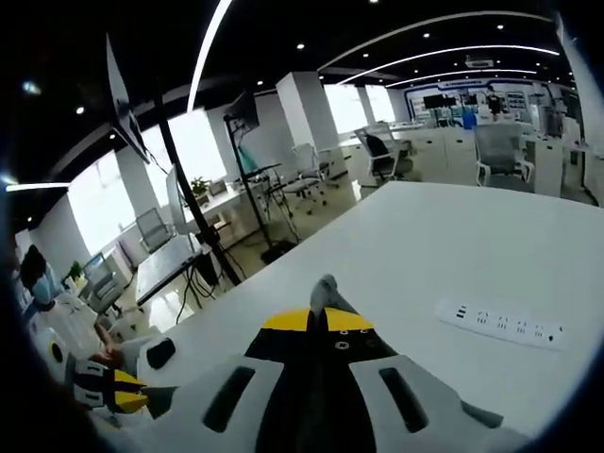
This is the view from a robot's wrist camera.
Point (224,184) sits 269.8 cm from the camera.
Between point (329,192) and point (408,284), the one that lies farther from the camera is point (329,192).
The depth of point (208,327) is 38.0 cm.
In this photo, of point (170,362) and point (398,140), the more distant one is point (398,140).
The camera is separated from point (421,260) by 38.8 cm.
